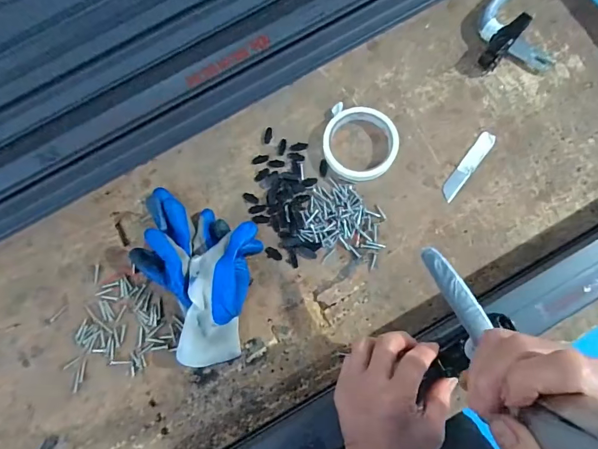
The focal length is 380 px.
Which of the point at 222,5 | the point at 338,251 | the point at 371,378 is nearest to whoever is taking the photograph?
the point at 371,378

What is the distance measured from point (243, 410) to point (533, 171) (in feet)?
1.529

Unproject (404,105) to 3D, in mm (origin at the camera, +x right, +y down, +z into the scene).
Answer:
(142, -160, 503)

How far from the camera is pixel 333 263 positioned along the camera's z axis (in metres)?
0.469

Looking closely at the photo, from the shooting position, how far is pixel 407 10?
20.36 inches

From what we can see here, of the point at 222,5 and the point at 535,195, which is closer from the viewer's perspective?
the point at 535,195

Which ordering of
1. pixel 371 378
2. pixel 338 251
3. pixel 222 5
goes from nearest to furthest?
pixel 371 378 → pixel 338 251 → pixel 222 5

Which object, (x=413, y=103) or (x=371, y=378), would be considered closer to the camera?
(x=371, y=378)

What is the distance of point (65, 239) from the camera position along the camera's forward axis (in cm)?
48.5

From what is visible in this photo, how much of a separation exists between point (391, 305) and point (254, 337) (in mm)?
171

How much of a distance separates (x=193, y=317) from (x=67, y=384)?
0.600ft

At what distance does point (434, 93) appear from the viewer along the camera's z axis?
0.505 meters

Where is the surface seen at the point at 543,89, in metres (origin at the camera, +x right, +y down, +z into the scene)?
(0.323, -0.178, 0.496)

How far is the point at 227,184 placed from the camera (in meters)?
0.490

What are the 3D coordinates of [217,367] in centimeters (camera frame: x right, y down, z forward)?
(-9.8, 17.1, 45.2)

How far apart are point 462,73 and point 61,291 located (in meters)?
0.594

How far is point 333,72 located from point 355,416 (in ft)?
1.388

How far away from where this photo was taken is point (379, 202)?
48.0 centimetres

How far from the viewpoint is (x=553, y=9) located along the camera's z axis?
20.27 inches

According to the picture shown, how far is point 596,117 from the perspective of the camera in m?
0.489

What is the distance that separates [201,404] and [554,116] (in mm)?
573

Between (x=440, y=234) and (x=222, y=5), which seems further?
(x=222, y=5)

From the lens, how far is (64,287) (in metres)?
0.478
